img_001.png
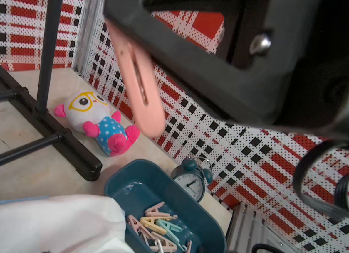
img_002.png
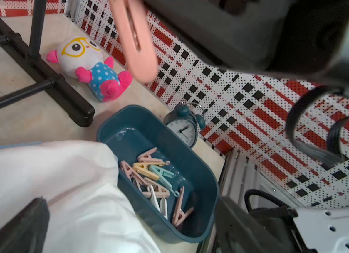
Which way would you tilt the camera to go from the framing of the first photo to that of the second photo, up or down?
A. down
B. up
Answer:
A. down
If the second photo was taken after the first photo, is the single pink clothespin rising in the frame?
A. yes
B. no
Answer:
A. yes
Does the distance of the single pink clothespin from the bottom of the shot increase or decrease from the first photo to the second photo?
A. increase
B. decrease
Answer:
A. increase
